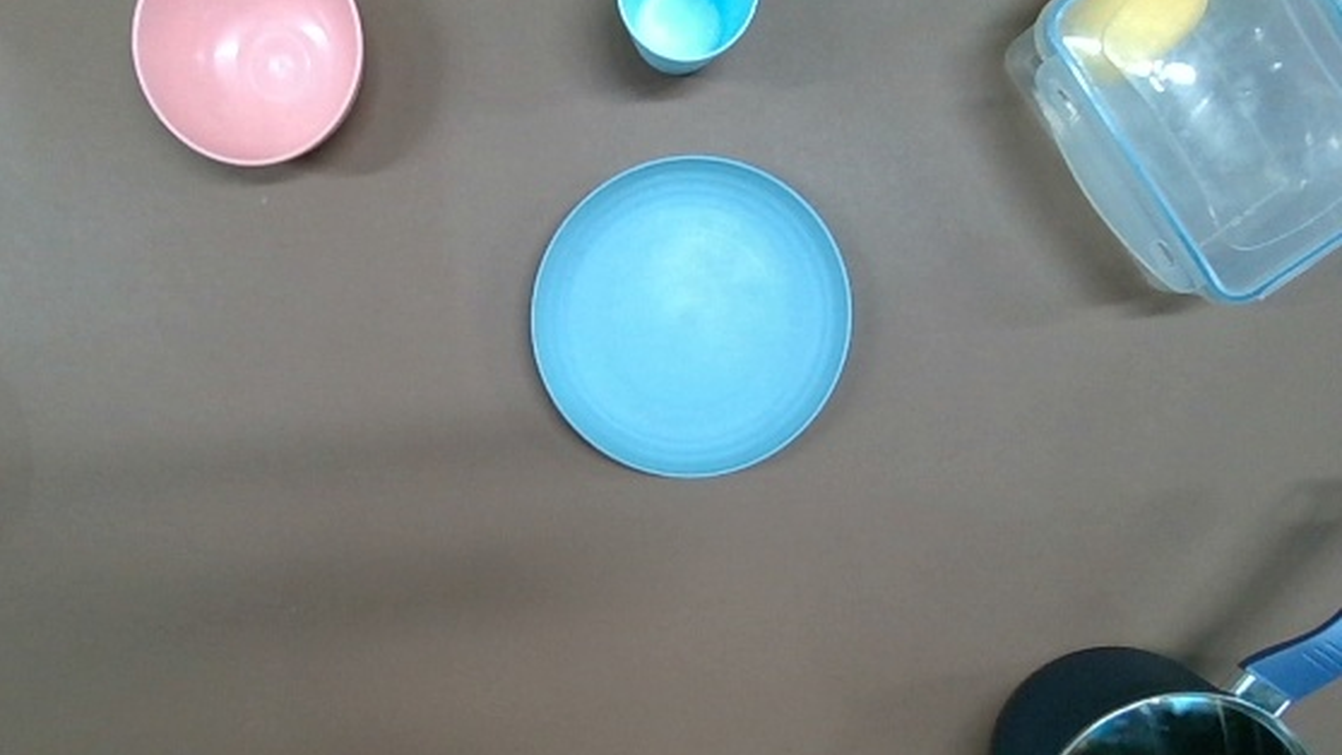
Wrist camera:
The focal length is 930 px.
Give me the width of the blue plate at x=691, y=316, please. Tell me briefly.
0.202 meters, roughly.

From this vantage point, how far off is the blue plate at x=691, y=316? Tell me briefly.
It's 0.596 meters away.

